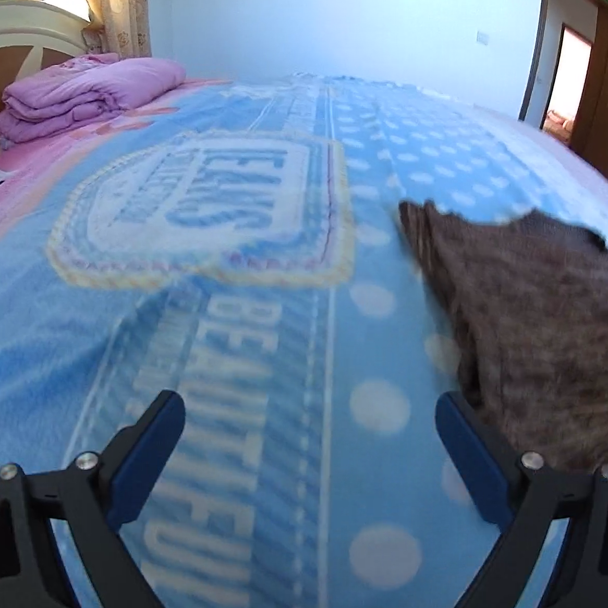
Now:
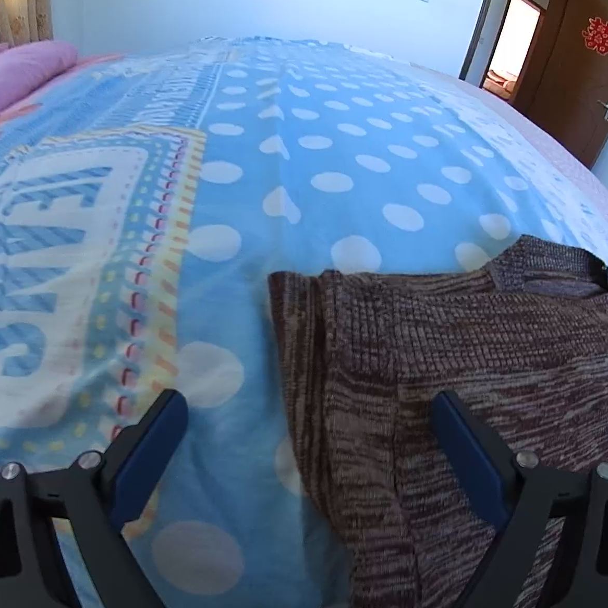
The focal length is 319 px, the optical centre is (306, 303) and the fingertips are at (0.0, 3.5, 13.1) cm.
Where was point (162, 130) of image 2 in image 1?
[311, 137]
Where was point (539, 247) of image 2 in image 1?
[550, 220]
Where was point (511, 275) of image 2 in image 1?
[527, 228]
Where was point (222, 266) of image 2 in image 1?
[372, 201]
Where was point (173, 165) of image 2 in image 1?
[328, 156]
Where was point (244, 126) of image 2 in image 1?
[363, 142]
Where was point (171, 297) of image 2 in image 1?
[350, 207]
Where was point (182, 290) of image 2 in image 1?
[353, 206]
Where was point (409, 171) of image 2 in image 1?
[468, 178]
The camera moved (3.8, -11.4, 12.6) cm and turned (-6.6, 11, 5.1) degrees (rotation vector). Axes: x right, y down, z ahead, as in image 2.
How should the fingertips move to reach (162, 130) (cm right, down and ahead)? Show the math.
Match in image 1: (311, 137)
Lens distortion: too large to triangulate
Depth by eye ≈ 23.3 cm
Right of the camera ≈ -12.8 cm
Down from the camera ≈ -15.5 cm
From the fingertips = (right, down, depth) - fingertips = (-12.8, -15.5, 23.3) - (0.0, 3.5, 13.1) = (-12.8, -19.0, 10.2) cm
Is that point where the fingertips would close? no
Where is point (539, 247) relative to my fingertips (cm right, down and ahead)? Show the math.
Match in image 1: (550, 220)
Lens distortion: too large to triangulate
Depth by eye ≈ 19.1 cm
Right of the camera ≈ 17.7 cm
Down from the camera ≈ -4.2 cm
From the fingertips = (right, down, depth) - fingertips = (17.7, -4.2, 19.1) - (0.0, 3.5, 13.1) = (17.7, -7.7, 6.0) cm
Is that point where the fingertips would close? no
